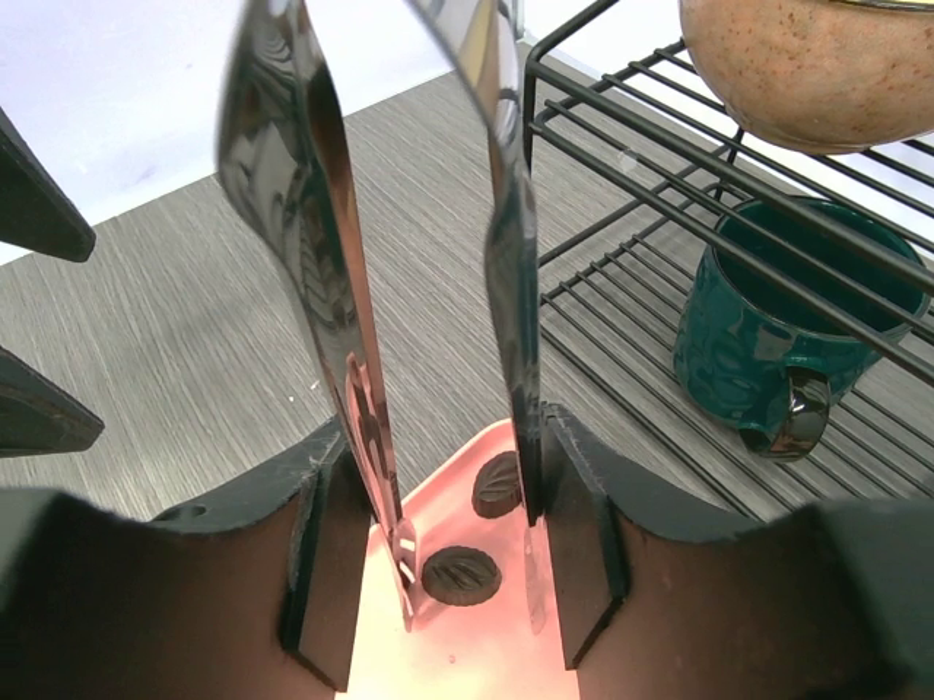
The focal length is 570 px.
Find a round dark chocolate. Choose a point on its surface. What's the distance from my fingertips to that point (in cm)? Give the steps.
Where the fingertips would meet: at (458, 418), depth ≈ 14.9 cm
Round dark chocolate: at (461, 576), depth ≈ 25.2 cm
Forward = object depth − fingertip depth = 25.2 − 14.9 = 10.3 cm
Right of the fingertips ≈ 0.0 cm
Down from the fingertips ≈ 8.3 cm
Straight-line distance = √(forward² + right² + down²) = √(10.3² + 0.0² + 8.3²) = 13.2 cm
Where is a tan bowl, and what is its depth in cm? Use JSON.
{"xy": [819, 76], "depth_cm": 17.1}
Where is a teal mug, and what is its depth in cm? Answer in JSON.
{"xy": [763, 363], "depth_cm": 24.2}
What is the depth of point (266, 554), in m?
0.066
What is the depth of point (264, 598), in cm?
6.6
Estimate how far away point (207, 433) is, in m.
0.321
